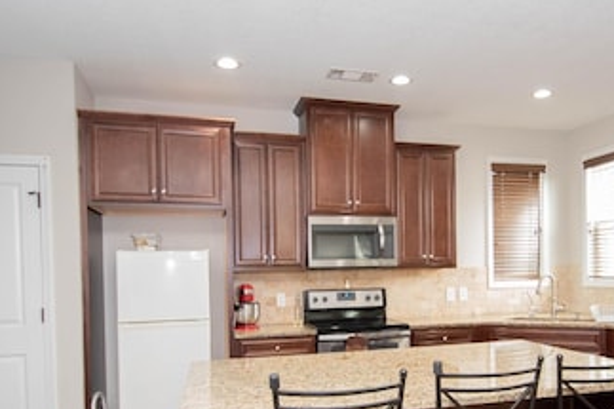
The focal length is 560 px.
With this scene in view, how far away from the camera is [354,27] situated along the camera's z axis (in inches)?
131

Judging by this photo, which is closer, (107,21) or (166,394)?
(107,21)

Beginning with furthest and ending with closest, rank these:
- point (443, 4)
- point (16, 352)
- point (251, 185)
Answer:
point (251, 185)
point (16, 352)
point (443, 4)

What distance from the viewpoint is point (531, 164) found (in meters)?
5.47

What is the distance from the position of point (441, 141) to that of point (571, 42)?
2.01 metres

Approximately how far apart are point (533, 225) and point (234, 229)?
2966 mm

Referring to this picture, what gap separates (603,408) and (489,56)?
7.57 ft

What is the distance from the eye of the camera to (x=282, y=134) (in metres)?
4.83

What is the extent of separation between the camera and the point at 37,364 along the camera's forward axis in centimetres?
385

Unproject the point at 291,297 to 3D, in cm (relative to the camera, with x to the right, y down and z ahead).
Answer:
(-11, 82, 486)

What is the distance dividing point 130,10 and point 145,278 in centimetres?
180

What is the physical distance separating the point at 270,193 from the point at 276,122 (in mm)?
744

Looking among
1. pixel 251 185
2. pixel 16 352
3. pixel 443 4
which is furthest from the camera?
pixel 251 185

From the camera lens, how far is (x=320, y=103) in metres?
4.63

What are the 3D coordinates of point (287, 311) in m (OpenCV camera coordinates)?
(-0.15, 0.93, 4.84)

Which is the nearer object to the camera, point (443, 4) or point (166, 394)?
point (443, 4)

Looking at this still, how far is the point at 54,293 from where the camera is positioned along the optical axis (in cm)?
387

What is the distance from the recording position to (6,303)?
3.85 m

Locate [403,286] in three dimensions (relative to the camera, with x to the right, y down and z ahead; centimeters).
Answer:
(92, 77, 512)

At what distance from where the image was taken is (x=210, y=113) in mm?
5034

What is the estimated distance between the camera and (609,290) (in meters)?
4.83

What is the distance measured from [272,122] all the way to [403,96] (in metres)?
1.17

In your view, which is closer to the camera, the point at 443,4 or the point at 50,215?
the point at 443,4
